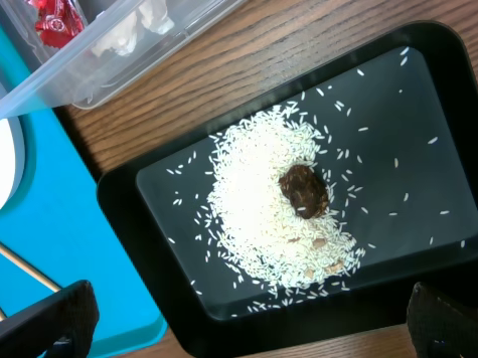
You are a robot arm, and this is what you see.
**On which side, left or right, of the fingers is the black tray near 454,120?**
Pretty sure it's right.

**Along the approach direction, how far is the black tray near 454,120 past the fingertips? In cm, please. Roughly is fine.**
About 14 centimeters, forward only.

